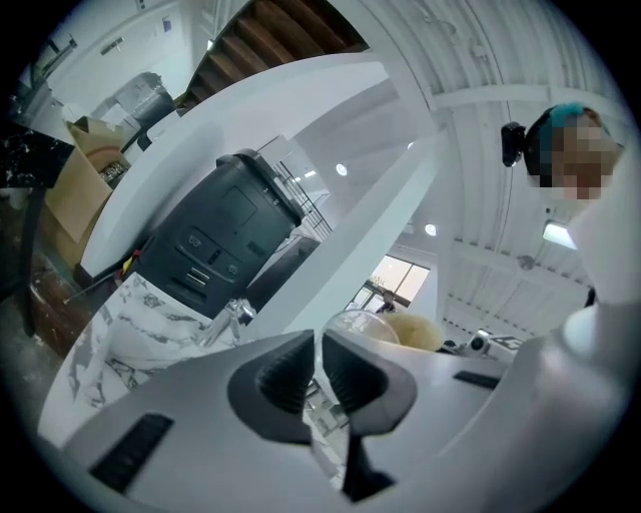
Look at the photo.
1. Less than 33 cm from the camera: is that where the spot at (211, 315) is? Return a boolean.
false
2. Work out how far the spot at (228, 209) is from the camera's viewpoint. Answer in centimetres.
61.4 cm
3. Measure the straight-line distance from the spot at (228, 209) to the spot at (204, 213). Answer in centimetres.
10.9 cm
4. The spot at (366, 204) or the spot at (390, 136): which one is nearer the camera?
the spot at (366, 204)
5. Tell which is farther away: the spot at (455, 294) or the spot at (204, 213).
the spot at (455, 294)
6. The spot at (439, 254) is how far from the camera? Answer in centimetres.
205.1 cm
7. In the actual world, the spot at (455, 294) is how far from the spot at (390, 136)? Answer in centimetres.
371.6 cm
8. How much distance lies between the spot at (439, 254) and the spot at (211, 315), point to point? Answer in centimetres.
288.4 cm
